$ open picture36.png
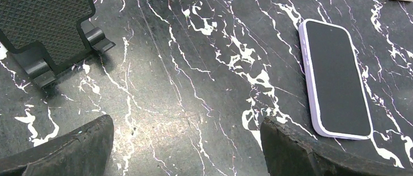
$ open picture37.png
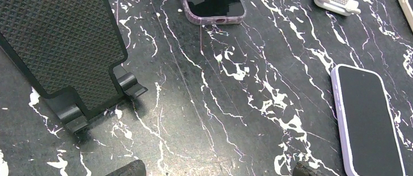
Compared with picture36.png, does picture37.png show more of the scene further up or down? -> up
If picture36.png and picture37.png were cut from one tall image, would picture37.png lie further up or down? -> up
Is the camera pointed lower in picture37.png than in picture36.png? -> no
